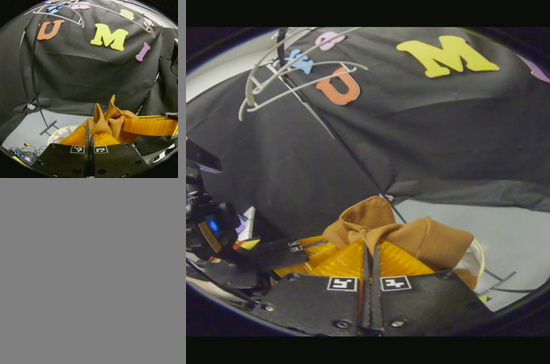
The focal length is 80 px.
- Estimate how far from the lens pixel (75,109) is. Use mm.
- ~982 millimeters
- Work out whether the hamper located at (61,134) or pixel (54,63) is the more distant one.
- pixel (54,63)
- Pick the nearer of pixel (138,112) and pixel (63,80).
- pixel (63,80)
